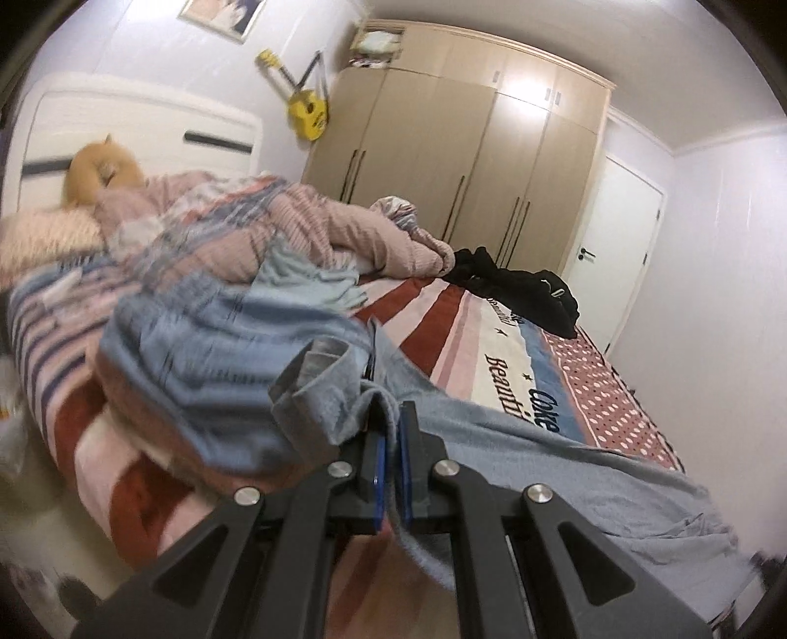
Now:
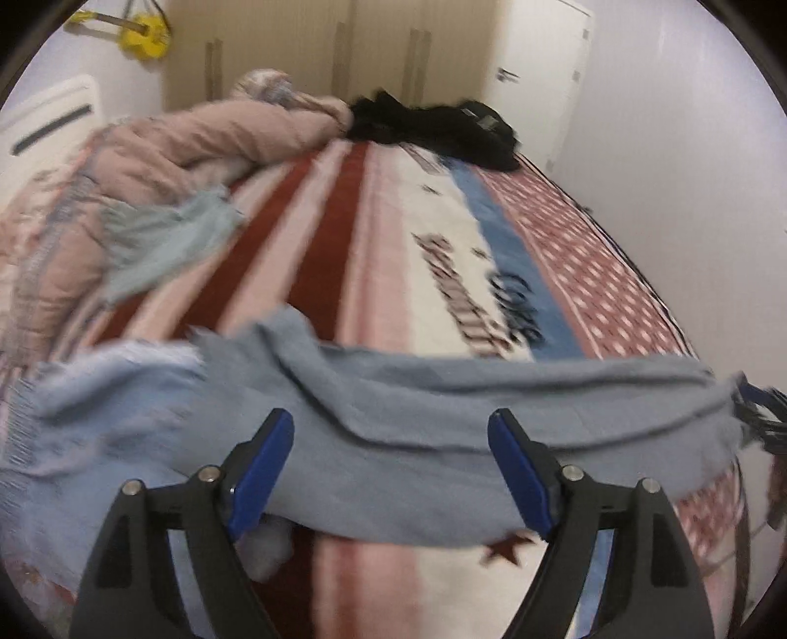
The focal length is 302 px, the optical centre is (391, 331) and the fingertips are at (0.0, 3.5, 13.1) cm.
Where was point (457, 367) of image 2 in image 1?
[499, 415]
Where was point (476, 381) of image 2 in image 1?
[509, 426]
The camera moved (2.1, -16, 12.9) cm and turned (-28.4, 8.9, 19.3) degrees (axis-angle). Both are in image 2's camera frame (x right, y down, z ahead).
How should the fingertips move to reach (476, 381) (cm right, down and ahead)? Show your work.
Match in image 1: (509, 426)
Lens distortion: small
With the camera's turn undone = (509, 426) rotated by (28.4, -8.9, -19.3) degrees = (456, 240)
Parallax in y = 240 - 381 = -141 px
Pixels from centre = 240 - 331 = -91 px
Depth = (focal length × move down - pixels from centre × move ahead) / parallax = (302 × (-16) - (-91) × 12.9) / (-141) = (-4832 - (-1173.9)) / (-141) = -3658.1 / (-141) = 25.9 cm
Right of the camera ≈ 7.6 cm
Down from the camera ≈ 4.5 cm
From the fingertips = (right, down, depth) - fingertips = (7.6, 4.5, 25.9) - (0.0, 3.5, 13.1) = (7.6, 1.0, 12.8) cm
Between the fingers? no
